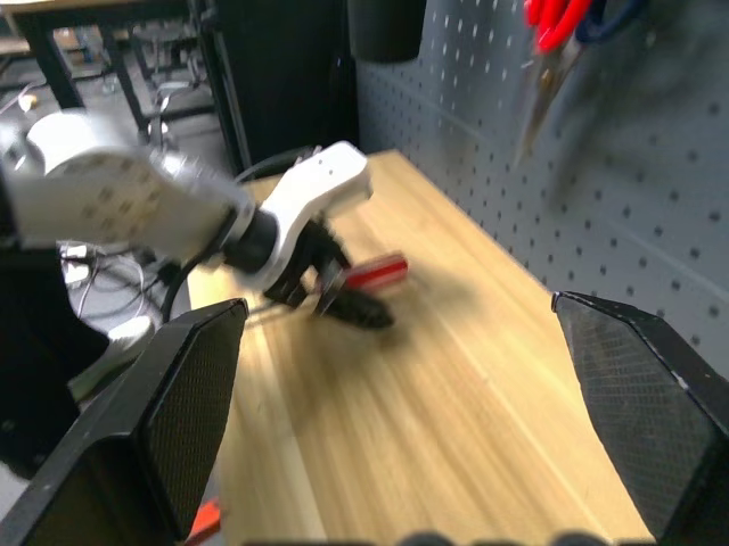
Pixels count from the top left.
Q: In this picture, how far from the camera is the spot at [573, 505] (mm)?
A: It's 243 mm away.
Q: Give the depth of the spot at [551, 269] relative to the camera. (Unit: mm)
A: Maybe 359 mm.
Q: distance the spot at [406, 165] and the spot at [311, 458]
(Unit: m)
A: 0.39 m or so.
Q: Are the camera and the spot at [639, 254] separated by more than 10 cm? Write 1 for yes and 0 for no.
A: 1
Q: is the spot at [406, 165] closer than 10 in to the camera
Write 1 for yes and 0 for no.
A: 0
